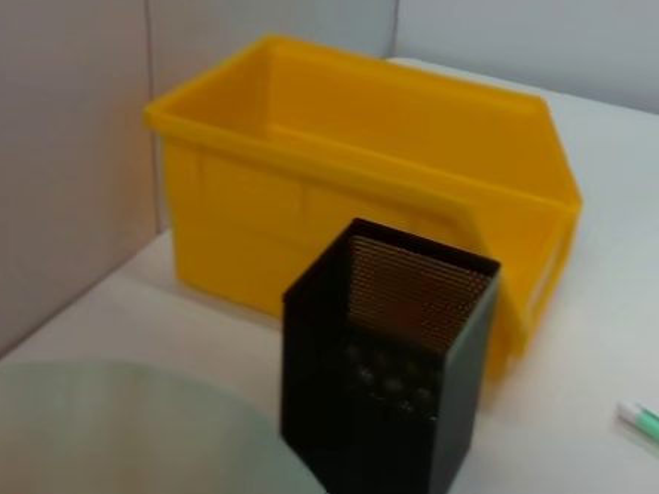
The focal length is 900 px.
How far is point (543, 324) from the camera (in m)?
0.534
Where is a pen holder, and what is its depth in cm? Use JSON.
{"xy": [386, 408], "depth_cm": 36.2}
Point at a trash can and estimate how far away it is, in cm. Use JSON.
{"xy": [356, 169], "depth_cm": 43.6}
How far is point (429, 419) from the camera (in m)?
0.354
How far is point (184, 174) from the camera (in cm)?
49.1
